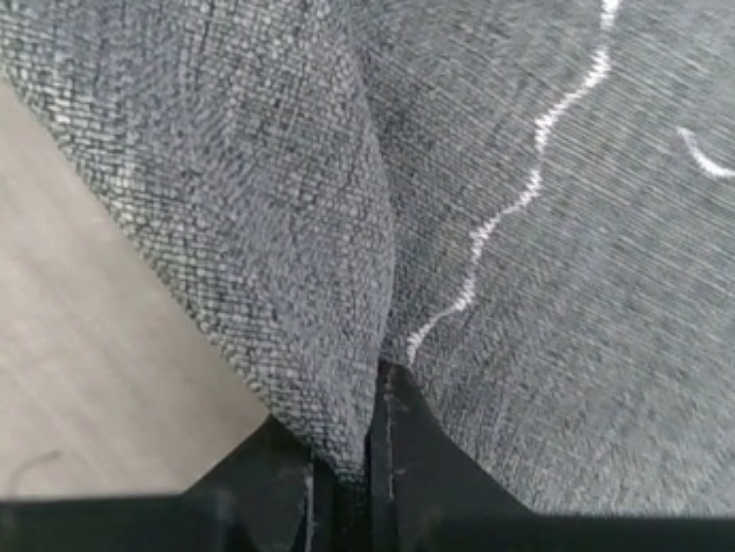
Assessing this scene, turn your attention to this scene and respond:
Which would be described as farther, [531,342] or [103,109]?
[531,342]

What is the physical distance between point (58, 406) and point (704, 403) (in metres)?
0.119

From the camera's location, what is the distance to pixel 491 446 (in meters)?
0.150

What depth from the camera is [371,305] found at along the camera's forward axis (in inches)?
5.03

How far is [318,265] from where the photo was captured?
0.121 meters

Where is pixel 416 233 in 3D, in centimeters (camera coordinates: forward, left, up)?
(13.9, -0.8, 0.7)

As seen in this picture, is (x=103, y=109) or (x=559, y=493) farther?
(x=559, y=493)

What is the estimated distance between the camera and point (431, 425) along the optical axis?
10.7 cm

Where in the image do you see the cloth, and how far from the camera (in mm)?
[586, 50], 139 mm

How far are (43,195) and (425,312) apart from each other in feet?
0.228

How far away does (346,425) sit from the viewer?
0.354 ft

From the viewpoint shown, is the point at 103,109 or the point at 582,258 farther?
the point at 582,258

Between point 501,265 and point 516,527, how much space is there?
10.8cm

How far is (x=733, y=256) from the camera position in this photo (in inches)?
5.85

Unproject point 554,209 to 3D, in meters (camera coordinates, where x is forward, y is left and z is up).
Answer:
(0.143, -0.032, 0.011)

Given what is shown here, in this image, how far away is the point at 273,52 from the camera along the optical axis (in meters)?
0.124

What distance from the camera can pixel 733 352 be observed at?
15.1 cm
